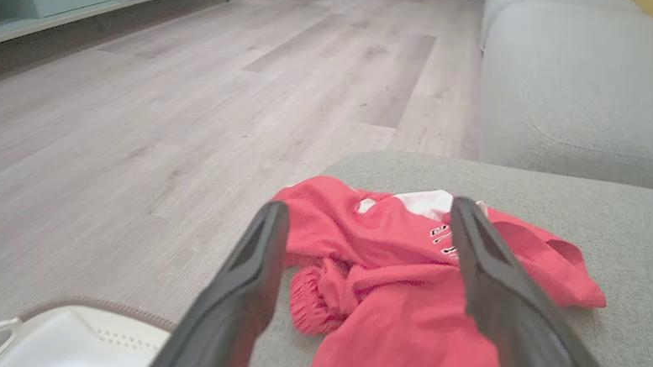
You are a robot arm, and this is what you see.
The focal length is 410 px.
**camera to the spot at (394, 294) distance pls
No need to be exact.**
Approximately 240 millimetres.

**camera to the spot at (202, 240) distance pls
No need to be exact.**
Approximately 883 millimetres.

**camera to the spot at (77, 148) distance pls
No need to be exact.**
Approximately 1203 millimetres.

**camera to the spot at (130, 131) distance pls
No need to be exact.**
Approximately 1289 millimetres.

